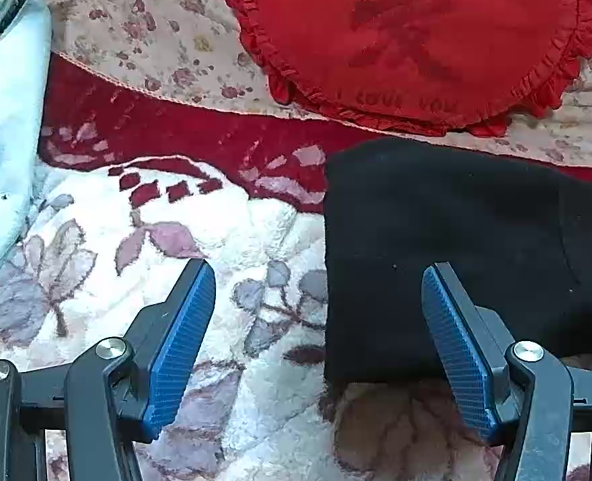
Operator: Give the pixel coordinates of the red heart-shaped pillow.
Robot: (x=409, y=1)
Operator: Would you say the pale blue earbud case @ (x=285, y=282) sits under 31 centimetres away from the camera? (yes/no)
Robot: no pale blue earbud case in view
